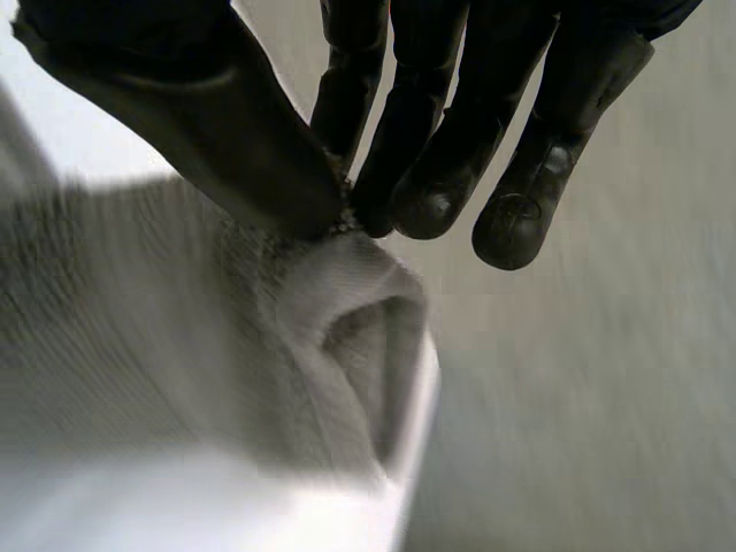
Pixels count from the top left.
- camera depth of the spot at pixel (714,475) (centimeters): 69.8
- camera depth of the spot at pixel (589,378) (centimeters): 69.9
- camera depth of the spot at pixel (431,527) (centimeters): 88.9
- camera depth of the spot at pixel (599,330) (centimeters): 66.8
- camera depth of the spot at pixel (600,166) (centimeters): 59.4
- camera depth of the spot at pixel (503,459) (centimeters): 79.1
- viewer distance to the spot at pixel (595,464) (centimeters): 74.7
- line length the spot at pixel (599,330) to the spot at pixel (595,464) (centimeters): 24.8
